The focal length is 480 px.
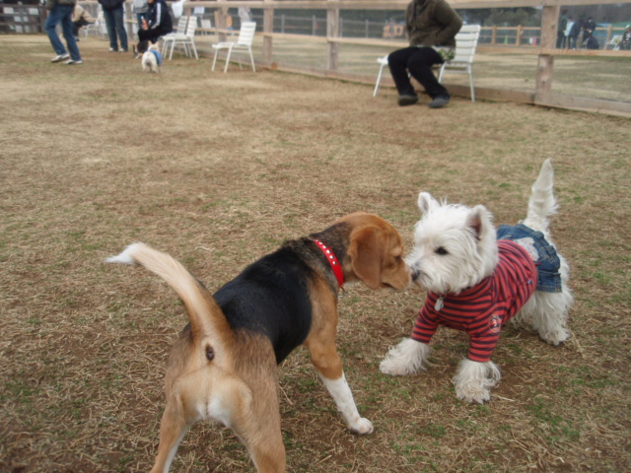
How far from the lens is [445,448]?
2.23 metres

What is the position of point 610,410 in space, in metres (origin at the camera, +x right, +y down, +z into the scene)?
(1.49, 0.88, 2.44)

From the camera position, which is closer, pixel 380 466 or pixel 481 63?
pixel 380 466

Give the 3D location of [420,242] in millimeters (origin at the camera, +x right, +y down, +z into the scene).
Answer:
(592, 36, 2723)

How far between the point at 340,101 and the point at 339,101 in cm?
11

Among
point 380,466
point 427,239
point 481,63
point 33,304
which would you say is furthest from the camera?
point 481,63

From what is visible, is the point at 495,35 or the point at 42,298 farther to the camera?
the point at 495,35

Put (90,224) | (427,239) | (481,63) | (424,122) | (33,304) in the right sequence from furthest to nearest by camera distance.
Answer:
(481,63), (424,122), (90,224), (33,304), (427,239)

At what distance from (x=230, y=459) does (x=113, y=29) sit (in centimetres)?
1910

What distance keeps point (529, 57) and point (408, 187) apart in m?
5.56

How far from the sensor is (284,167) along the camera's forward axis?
19.8ft

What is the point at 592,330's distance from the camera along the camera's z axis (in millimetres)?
3090

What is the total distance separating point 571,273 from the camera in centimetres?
369

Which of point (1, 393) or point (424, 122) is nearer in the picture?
point (1, 393)

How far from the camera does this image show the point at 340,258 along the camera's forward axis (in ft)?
8.25

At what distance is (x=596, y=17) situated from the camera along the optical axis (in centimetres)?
788

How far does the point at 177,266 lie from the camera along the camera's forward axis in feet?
5.68

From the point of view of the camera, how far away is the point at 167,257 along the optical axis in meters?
1.74

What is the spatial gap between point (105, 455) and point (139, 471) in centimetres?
19

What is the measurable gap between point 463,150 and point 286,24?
353 inches

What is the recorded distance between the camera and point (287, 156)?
6488 millimetres

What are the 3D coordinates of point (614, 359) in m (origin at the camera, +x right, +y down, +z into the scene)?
(1.75, 0.72, 2.82)

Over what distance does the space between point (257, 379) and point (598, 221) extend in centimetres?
406
